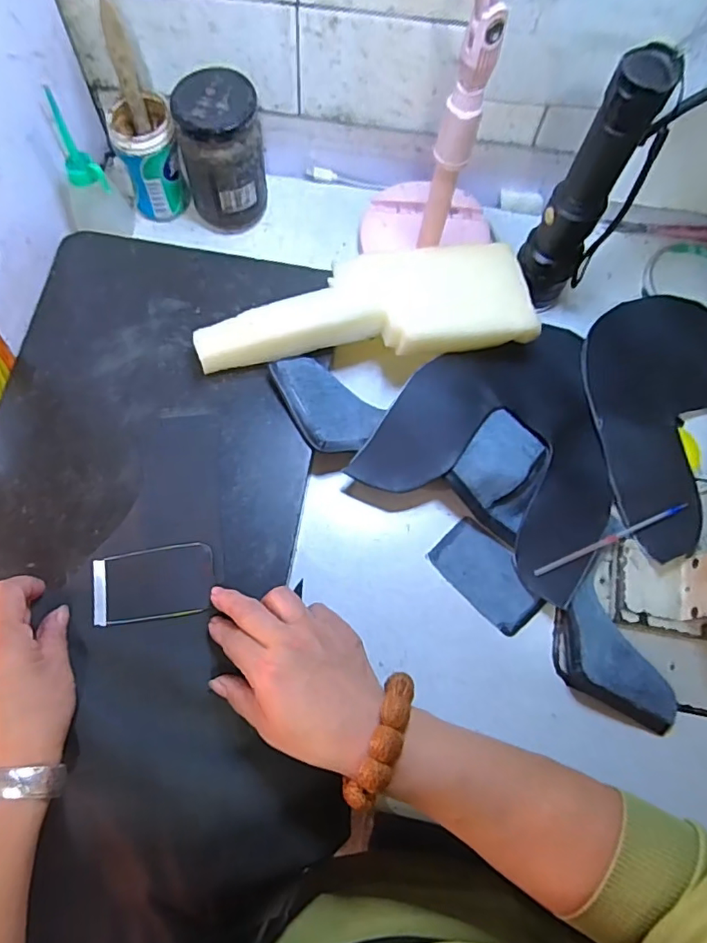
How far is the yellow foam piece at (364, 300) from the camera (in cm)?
43.2
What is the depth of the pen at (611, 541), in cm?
40.5
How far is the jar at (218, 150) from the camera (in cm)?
45.5
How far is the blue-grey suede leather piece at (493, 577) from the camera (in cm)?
41.2
